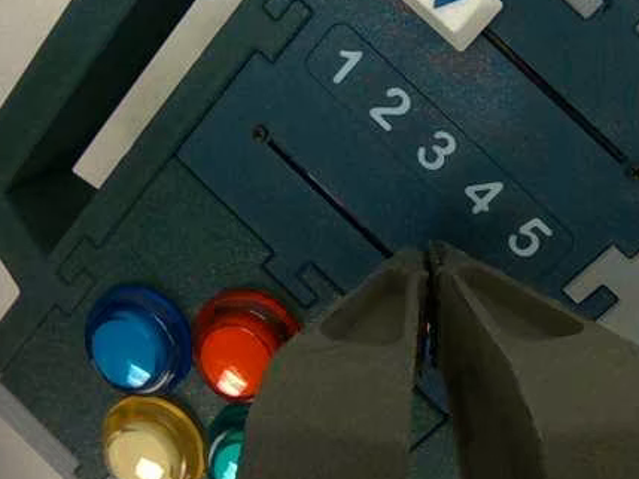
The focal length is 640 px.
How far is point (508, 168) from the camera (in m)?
0.148
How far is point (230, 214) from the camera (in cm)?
16.5
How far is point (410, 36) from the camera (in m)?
0.147
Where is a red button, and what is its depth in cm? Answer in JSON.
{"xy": [246, 326], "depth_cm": 16.3}
